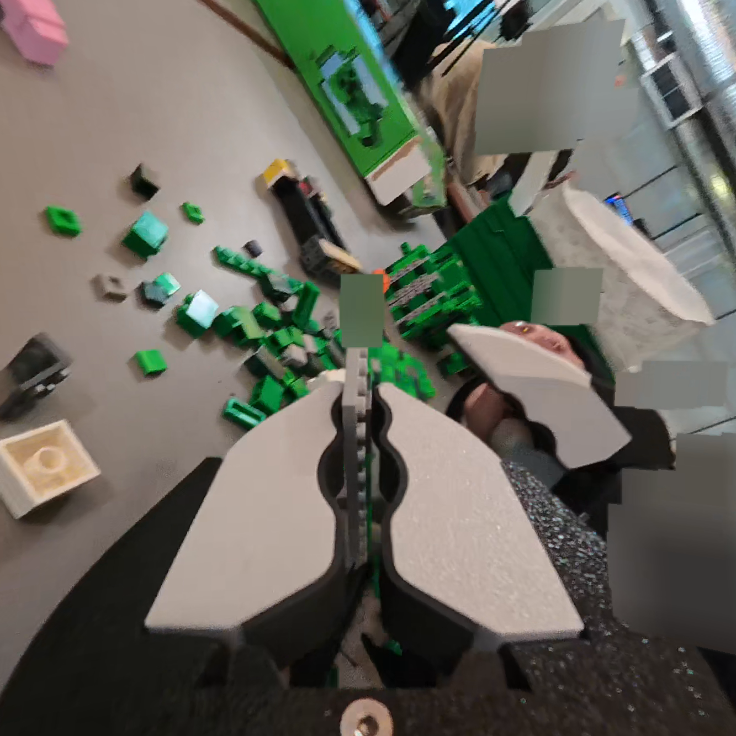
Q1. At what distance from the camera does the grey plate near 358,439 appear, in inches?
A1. about 4.5 inches

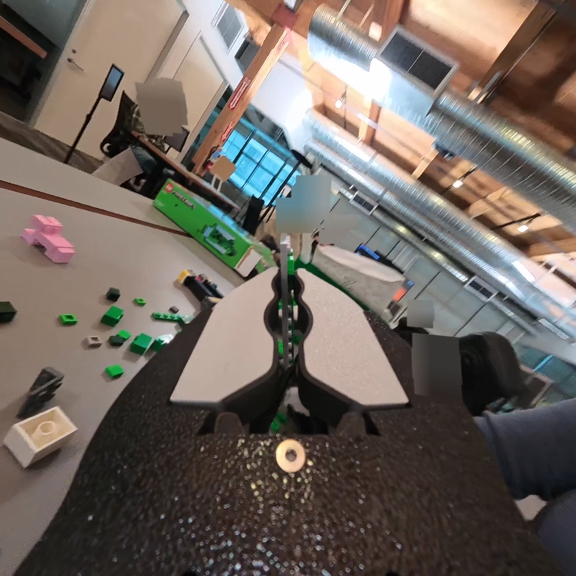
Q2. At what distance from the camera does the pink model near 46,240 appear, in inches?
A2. about 8.3 inches

